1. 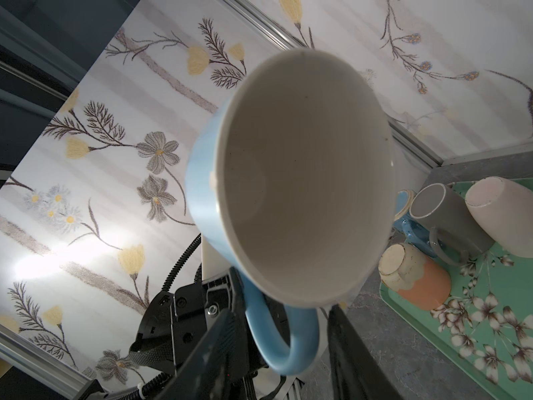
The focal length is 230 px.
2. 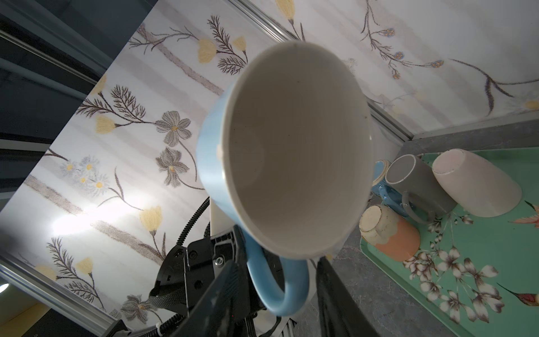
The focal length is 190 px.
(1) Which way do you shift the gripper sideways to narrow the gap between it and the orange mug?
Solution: right
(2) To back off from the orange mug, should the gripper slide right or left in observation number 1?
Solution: left
